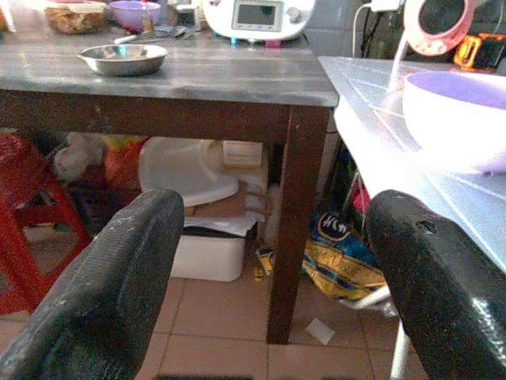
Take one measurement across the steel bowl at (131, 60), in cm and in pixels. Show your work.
Actual size ≈ 11.7 cm
Edge pixels: (84, 60), (163, 60)
Size in the image = 163 - 84 = 79 px
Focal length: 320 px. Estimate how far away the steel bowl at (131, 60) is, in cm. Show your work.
Depth = focal length * actual size / size in the image = 320 * 11.7 / 79 = 47.4 cm
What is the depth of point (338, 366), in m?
0.831
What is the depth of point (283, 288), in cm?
74.8
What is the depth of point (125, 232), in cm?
6.9
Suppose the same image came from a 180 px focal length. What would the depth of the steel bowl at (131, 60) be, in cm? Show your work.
Depth = focal length * actual size / size in the image = 180 * 11.7 / 79 = 26.7 cm
